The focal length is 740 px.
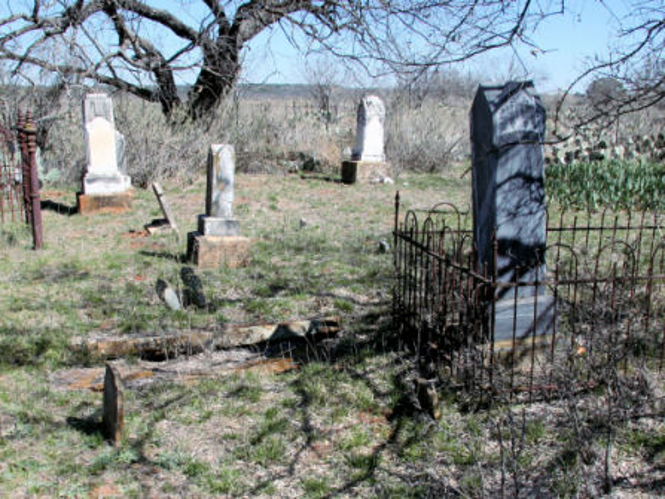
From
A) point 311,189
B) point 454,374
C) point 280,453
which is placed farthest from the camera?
point 311,189

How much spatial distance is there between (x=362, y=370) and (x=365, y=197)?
8112mm

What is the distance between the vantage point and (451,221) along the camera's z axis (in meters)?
10.4

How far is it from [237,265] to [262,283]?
760mm

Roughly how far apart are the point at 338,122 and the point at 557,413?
57.2 feet

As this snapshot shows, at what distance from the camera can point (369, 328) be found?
5.62 metres

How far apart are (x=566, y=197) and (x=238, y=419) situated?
844 cm

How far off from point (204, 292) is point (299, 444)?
2.91m

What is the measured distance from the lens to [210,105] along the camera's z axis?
16.3 meters

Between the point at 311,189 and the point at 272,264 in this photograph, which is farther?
the point at 311,189

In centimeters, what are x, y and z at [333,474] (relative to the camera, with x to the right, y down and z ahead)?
(1, 109, 356)

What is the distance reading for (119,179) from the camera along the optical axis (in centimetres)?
1116

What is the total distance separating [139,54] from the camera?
14998 millimetres

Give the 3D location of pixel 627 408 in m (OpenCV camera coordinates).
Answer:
(1.50, 0.81, 3.79)

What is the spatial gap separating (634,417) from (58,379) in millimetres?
3437

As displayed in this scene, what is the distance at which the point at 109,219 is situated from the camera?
1030cm

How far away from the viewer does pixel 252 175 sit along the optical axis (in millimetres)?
15230

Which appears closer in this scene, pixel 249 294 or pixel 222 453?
pixel 222 453

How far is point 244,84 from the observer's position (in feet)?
51.7

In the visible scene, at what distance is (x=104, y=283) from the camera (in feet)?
22.2

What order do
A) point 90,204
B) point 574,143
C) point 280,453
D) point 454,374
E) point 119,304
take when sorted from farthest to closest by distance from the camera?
point 574,143, point 90,204, point 119,304, point 454,374, point 280,453

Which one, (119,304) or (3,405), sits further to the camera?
(119,304)

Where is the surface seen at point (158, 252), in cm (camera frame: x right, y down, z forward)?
(-194, 3, 812)
